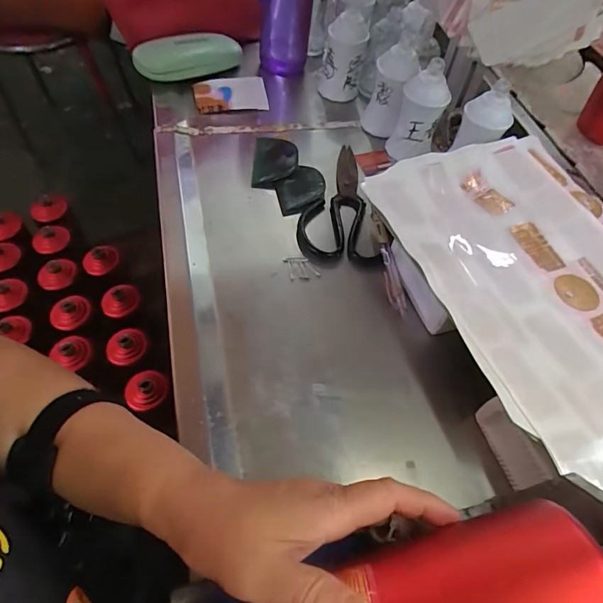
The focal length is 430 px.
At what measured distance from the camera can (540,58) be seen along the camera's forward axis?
46.5cm

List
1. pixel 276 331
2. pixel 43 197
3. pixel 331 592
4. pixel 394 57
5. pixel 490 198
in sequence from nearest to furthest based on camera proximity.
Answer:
pixel 331 592 → pixel 276 331 → pixel 490 198 → pixel 394 57 → pixel 43 197

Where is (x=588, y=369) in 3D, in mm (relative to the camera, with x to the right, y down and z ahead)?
(227, 54, 343)

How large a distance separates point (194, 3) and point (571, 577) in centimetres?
67.8

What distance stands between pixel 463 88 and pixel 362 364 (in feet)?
1.29

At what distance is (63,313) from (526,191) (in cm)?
81.1

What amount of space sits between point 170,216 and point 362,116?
12.08 inches

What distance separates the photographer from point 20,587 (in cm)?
21.4

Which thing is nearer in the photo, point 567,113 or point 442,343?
point 442,343

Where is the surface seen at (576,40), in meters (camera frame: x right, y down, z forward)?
(0.286, -0.271, 0.451)

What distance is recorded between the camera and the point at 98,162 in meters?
1.38

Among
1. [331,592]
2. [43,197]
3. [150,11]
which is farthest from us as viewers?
[43,197]

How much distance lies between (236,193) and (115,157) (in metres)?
1.06

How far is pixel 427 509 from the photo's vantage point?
0.772 feet

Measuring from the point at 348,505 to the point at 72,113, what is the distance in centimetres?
162.7

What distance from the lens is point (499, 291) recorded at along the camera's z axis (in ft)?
1.27

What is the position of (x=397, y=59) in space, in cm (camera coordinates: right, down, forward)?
(11.6, -29.2, 52.4)

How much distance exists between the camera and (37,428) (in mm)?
279

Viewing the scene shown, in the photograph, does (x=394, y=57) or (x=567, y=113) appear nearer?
(x=394, y=57)

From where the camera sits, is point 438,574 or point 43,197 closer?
point 438,574

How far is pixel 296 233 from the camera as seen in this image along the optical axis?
477 millimetres

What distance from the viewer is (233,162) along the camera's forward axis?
0.53m

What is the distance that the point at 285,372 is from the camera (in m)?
0.38
